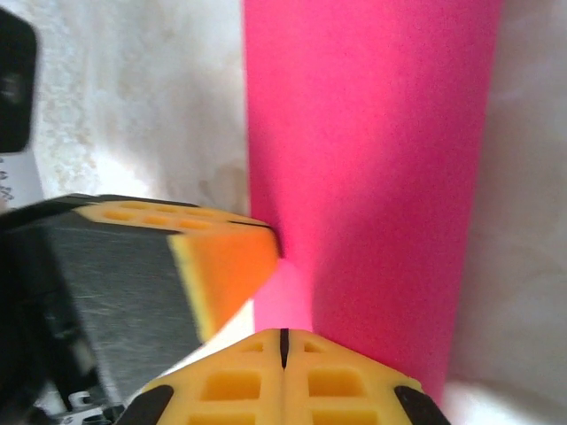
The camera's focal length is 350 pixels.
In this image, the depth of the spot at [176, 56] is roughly 154 mm.
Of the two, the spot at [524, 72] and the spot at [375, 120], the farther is the spot at [375, 120].
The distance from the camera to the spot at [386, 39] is 81 mm.
